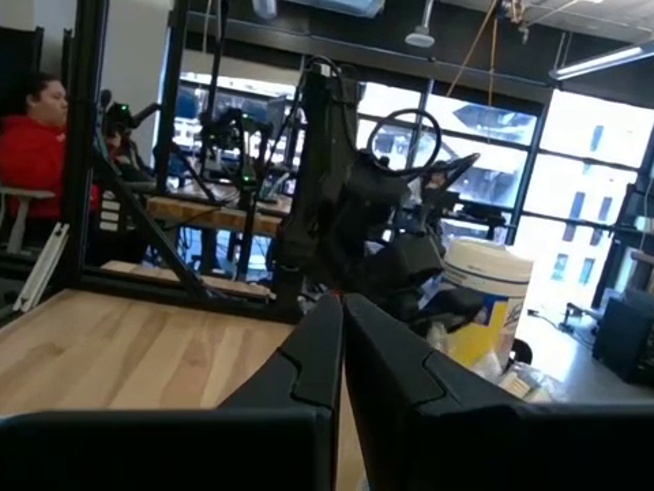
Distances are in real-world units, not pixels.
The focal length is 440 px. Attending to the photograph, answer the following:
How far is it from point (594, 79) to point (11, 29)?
16.841ft

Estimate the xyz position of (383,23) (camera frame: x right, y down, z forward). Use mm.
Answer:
(527, -2074, 4143)

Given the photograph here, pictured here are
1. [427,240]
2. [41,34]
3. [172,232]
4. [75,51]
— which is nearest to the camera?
[427,240]

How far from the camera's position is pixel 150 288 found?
0.726m

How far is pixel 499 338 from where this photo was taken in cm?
54.5

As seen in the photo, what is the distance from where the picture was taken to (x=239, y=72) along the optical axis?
4.189 metres

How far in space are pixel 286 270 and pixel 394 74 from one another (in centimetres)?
405.6

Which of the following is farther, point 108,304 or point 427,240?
point 108,304

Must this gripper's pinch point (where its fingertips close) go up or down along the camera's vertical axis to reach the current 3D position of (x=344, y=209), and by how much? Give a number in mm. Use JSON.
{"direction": "up", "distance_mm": 55}

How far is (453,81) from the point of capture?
4324mm

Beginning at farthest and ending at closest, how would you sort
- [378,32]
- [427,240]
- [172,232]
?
[378,32] > [172,232] > [427,240]

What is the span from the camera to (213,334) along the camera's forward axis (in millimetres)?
644

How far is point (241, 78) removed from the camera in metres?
4.198

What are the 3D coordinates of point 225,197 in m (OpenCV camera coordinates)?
(-0.446, -0.212, 1.927)

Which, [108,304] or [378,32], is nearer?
[108,304]

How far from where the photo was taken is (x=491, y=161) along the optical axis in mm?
4609

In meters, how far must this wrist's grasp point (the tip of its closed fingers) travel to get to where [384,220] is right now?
0.340

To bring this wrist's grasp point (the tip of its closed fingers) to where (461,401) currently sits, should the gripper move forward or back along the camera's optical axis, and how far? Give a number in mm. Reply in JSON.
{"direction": "back", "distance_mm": 50}

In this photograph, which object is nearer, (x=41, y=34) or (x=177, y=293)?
(x=177, y=293)

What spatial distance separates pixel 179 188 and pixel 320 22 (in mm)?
2898

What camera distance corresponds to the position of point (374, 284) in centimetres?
40.6

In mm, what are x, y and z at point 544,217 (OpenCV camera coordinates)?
(2237, -289, 4658)

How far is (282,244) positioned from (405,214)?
0.329m

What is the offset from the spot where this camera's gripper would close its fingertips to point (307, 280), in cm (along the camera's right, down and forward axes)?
(-4.0, 4.2, 65.5)

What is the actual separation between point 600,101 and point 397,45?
6.961ft

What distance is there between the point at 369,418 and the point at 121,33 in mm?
4008

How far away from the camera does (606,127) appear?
454.0cm
